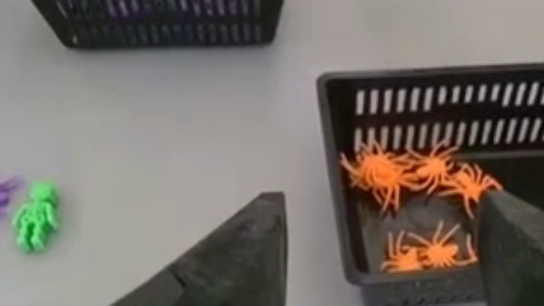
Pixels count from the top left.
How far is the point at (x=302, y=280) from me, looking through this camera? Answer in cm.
approximately 27.5 cm
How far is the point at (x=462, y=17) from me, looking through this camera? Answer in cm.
approximately 38.8 cm
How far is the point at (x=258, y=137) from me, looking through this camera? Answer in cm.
approximately 32.9 cm
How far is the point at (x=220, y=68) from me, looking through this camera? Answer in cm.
approximately 36.3 cm
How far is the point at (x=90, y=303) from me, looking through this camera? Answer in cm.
approximately 27.3 cm
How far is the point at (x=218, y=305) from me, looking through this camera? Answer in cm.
approximately 6.7 cm
